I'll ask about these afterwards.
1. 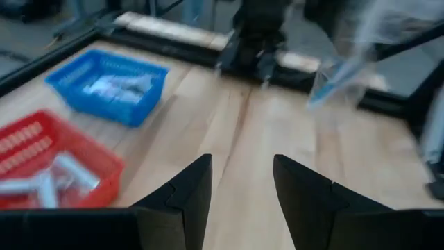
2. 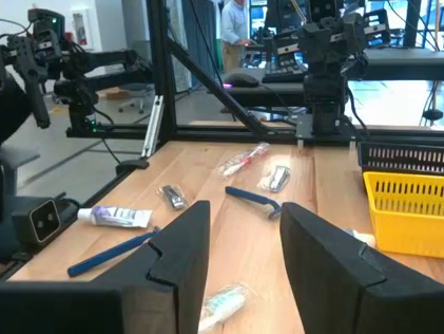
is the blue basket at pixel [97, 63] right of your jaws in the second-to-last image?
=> no
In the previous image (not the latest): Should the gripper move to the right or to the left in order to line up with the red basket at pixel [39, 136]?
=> left
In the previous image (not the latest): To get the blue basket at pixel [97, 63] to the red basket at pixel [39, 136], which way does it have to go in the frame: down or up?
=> down
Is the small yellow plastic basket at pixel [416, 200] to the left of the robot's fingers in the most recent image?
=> no
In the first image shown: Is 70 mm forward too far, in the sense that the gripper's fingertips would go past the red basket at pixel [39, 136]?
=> no
